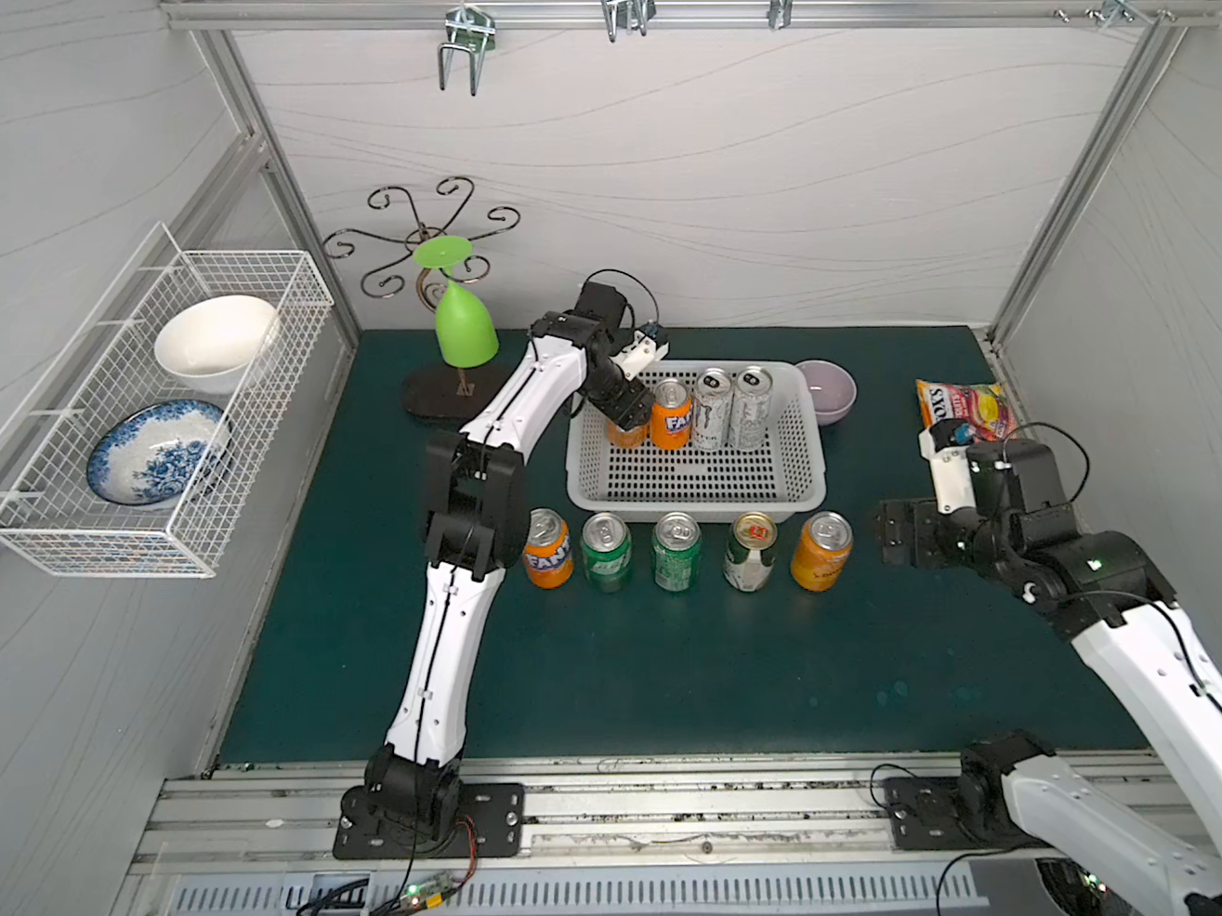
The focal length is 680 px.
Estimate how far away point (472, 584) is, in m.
0.65
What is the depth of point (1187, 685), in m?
0.45
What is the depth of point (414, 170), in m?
1.02
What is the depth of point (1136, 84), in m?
0.91
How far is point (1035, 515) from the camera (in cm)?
55.6
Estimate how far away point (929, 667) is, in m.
0.85
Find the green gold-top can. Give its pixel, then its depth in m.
(749, 563), 0.866 m
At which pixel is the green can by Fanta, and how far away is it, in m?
(677, 534), 0.863 m
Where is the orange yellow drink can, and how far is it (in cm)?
(824, 542), 87.5 cm
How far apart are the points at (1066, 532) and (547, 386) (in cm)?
49.3
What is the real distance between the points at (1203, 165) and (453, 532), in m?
0.98
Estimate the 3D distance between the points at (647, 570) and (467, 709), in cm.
30.1
